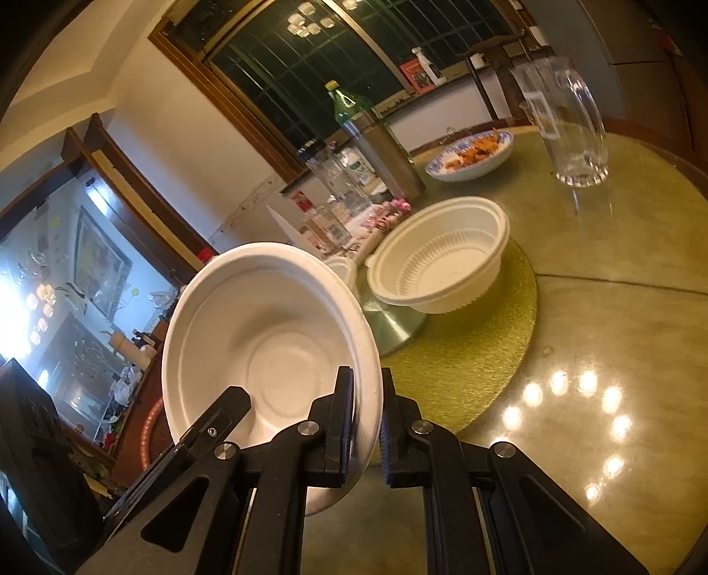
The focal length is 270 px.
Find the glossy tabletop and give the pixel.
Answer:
(598, 442)

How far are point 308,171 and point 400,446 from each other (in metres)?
1.714

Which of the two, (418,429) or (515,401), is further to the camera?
(515,401)

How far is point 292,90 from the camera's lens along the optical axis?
1.291 meters

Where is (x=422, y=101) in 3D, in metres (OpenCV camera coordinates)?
(0.341, -1.123, 1.172)

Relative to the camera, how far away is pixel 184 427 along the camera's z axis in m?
0.123

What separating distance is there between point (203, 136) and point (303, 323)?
6.242 feet

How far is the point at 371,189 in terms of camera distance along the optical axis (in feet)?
2.376

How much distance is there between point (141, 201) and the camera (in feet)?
4.269

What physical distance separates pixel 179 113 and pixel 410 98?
149.1 centimetres

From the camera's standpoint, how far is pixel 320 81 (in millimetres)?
1253

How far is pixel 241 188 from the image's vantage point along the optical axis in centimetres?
159.2

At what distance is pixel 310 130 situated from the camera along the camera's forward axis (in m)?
1.467

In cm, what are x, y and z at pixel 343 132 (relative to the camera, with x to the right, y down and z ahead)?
(-10.9, -104.4, 141.0)

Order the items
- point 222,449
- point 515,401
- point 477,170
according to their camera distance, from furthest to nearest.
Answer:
point 477,170 → point 515,401 → point 222,449

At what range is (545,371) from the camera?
17.0cm

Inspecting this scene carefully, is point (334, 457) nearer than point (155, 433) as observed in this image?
Yes

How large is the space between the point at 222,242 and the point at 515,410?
2.169 m
